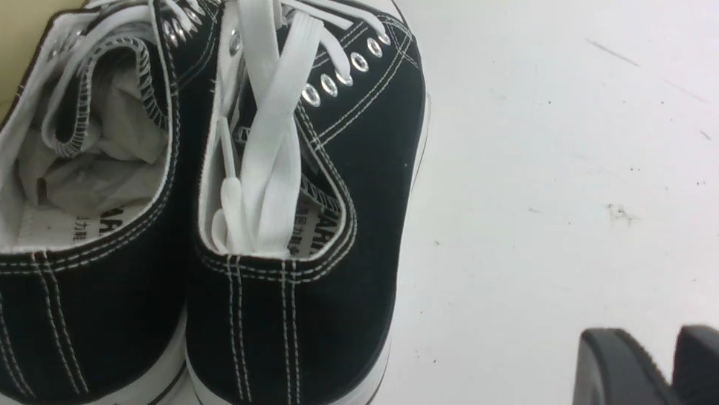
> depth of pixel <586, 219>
about 30.9 cm
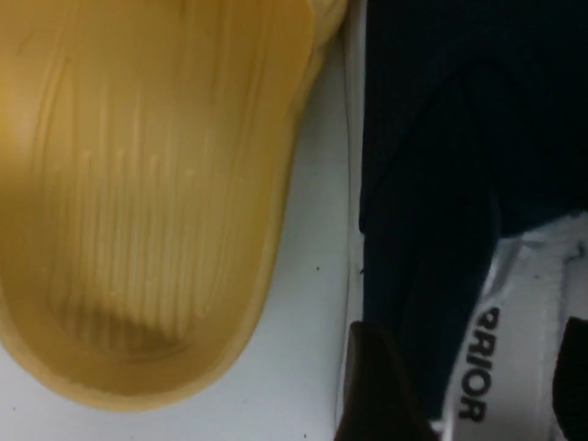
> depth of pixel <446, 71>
about 13.7 cm
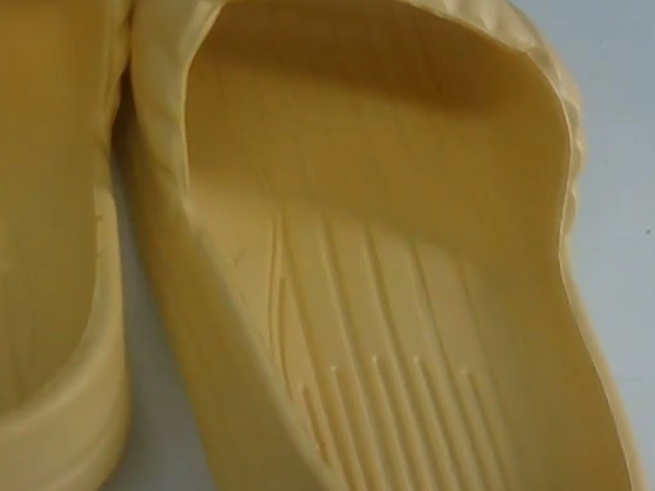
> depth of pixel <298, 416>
about 20.3 cm
